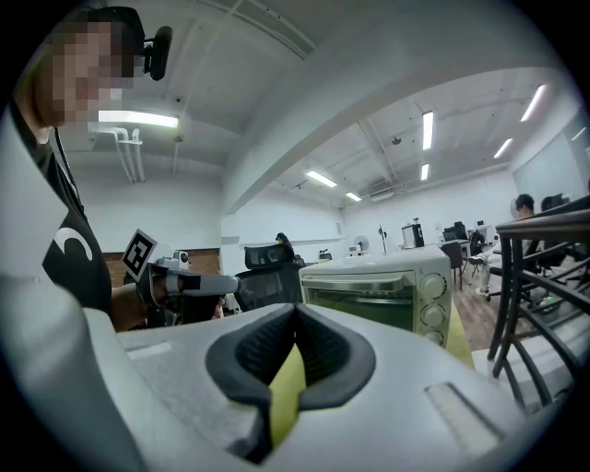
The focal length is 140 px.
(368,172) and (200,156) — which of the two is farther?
(368,172)

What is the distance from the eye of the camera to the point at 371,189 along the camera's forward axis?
17.388 feet

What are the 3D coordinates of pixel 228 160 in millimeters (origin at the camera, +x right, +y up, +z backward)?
(-1491, 1630, -2676)

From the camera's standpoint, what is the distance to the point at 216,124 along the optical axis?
1.768 metres

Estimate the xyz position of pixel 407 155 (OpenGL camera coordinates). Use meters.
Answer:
(3.493, 2.492, -3.304)

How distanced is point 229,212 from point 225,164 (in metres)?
1.105

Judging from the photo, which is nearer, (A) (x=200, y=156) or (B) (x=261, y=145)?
(B) (x=261, y=145)

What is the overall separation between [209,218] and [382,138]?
457.2cm

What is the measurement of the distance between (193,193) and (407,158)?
6123 millimetres

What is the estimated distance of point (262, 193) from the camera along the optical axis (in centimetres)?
368.7

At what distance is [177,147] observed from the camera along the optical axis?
1.712 m

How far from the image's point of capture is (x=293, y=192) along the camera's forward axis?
14.719 feet

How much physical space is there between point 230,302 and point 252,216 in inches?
81.10

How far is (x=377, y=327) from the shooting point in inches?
2.58

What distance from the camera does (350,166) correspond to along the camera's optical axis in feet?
12.503

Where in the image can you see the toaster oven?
(383, 290)

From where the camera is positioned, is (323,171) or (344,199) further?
(344,199)

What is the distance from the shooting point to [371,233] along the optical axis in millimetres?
5608
